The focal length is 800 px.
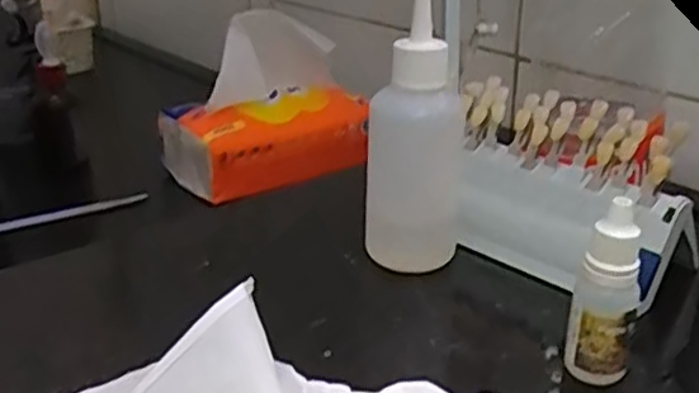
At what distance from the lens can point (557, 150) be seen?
0.414m

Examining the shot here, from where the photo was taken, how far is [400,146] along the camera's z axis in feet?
1.262

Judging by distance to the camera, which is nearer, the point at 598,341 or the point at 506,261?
the point at 598,341

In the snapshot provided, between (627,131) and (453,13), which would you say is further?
(453,13)

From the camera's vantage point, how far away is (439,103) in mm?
378

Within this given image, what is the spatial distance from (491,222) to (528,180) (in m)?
0.029

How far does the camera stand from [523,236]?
420 millimetres

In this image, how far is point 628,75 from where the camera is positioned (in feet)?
1.533

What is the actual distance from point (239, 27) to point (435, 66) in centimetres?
30.6

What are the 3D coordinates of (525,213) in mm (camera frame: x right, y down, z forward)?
(92, 9, 415)

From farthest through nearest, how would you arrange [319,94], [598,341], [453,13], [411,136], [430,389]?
[319,94]
[453,13]
[411,136]
[598,341]
[430,389]

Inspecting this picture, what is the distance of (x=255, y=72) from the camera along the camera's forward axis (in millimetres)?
667

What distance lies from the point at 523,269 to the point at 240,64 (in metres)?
0.327

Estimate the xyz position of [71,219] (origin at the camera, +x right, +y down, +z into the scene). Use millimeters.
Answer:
(-222, 19, 639)

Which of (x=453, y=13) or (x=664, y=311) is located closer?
(x=664, y=311)

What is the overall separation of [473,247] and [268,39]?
12.59 inches

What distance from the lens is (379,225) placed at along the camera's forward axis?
404 millimetres

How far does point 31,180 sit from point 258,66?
28.7 cm

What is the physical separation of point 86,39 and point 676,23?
776 millimetres

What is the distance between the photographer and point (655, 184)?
0.379 metres

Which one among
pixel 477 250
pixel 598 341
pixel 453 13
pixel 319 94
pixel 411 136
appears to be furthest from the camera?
pixel 319 94

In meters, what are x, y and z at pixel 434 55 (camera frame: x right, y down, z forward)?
(0.040, -0.066, 0.374)

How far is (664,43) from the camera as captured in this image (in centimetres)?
46.0
